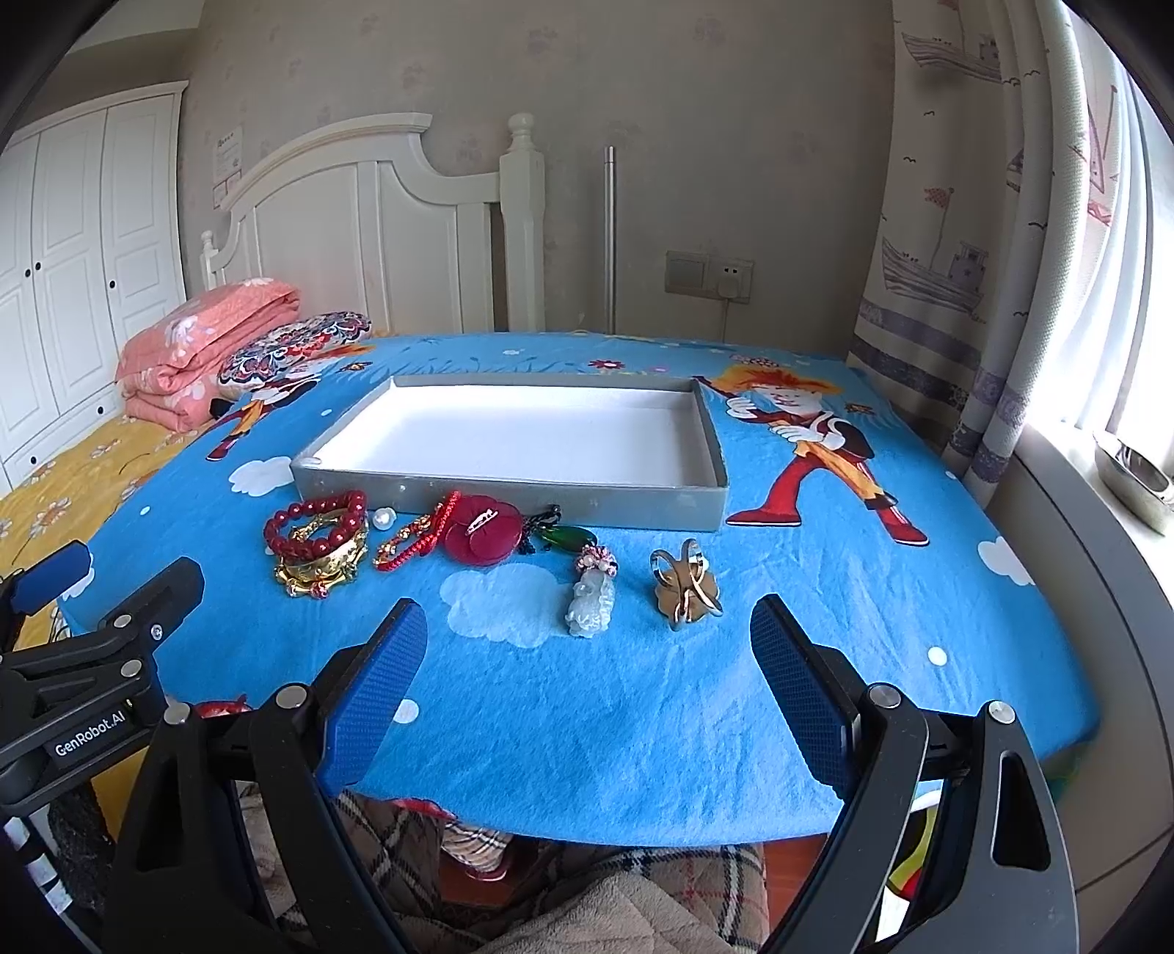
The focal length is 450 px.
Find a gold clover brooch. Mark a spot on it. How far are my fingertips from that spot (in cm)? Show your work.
Where the fingertips would meet: at (594, 609), depth ≈ 12.9 cm
Gold clover brooch: at (687, 588), depth ≈ 20.8 cm
Forward = object depth - fingertip depth = 20.8 - 12.9 = 7.9 cm
Right of the fingertips ≈ 4.5 cm
Down from the fingertips ≈ 1.3 cm
Straight-line distance = √(forward² + right² + down²) = √(7.9² + 4.5² + 1.3²) = 9.2 cm
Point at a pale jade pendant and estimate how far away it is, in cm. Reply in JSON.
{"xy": [591, 602], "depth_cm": 20.6}
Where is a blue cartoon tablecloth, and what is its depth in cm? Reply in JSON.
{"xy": [624, 698], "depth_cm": 17.5}
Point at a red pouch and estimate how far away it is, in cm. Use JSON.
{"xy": [485, 540], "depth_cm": 23.3}
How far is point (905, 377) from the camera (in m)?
0.49
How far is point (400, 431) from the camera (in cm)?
36.6
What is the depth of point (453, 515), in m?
0.24
